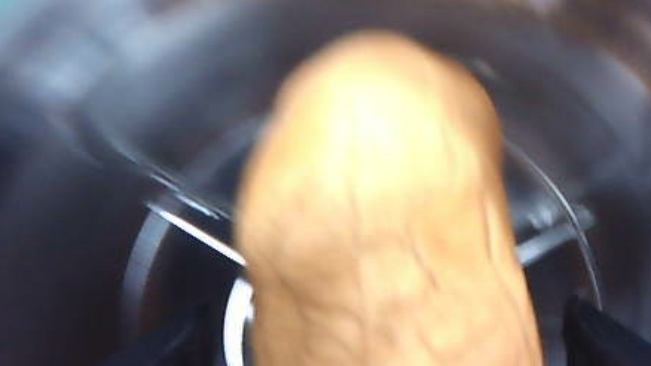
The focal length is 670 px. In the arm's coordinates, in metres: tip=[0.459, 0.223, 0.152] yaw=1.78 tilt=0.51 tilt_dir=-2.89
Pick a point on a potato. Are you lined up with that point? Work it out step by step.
Potato: at (385, 253)
Where the gripper would land: (393, 322)
Error right in the picture ≈ 0.000 m
Error up in the picture ≈ 0.012 m
Picture right, in the arm's axes = (cos(yaw), sin(yaw)) = (cos(1.78), sin(1.78)) = (-0.208, 0.978)
Picture up, in the arm's axes = (-sin(yaw), cos(yaw)) = (-0.978, -0.208)
Move = error right * picture right + error up * picture up = 0.000 * (-0.208, 0.978) + 0.012 * (-0.978, -0.208) = (-0.012, -0.002) m
Goal = tip + move = (0.459, 0.223) + (-0.012, -0.002) = (0.447, 0.221) m
Length of the move = sqrt((-0.012)^2 + (-0.002)^2) = 0.012 m
Lined up (within 0.02 m)? 0.012 < 0.02, so yes
